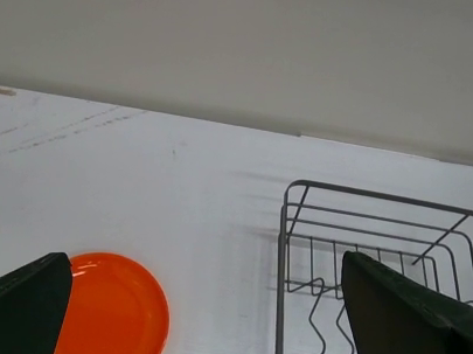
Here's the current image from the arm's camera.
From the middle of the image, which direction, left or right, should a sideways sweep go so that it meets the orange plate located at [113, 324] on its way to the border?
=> left
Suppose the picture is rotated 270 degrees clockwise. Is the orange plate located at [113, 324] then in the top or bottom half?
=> bottom
